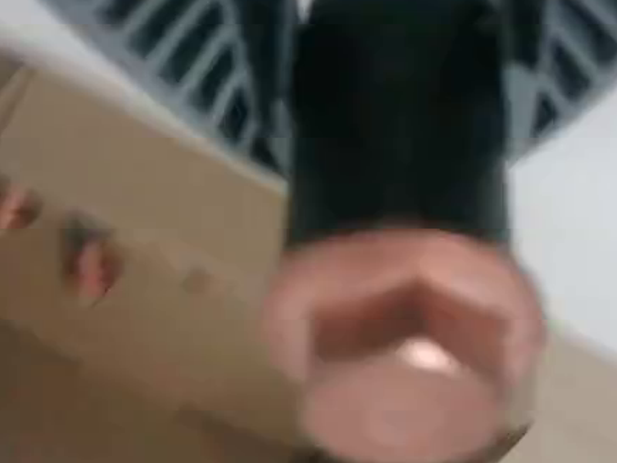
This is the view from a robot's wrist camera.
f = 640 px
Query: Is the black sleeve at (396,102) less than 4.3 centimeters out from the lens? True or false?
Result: false
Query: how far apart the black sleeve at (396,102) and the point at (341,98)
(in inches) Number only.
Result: 0.3
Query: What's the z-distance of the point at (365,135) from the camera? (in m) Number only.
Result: 0.074
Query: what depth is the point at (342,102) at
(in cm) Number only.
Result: 7.8
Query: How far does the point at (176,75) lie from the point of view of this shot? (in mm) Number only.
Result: 76
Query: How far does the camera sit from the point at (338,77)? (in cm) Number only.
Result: 8.0
